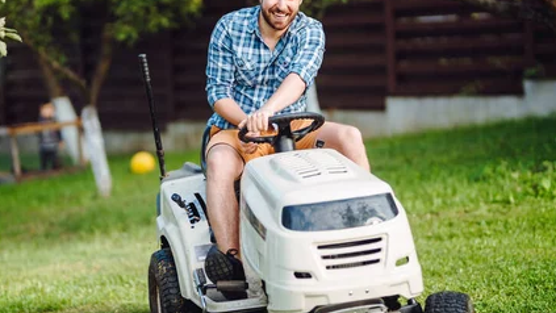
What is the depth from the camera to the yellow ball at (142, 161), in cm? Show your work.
Edges: (129, 162), (156, 162)
Real span parallel to the image plane: about 35.7 cm
Span in the image = 156 - 129 = 27 px
Focal length: about 1050 px
Depth = focal length * real span / span in the image = 1050 * 35.7 / 27 = 1388.3 cm
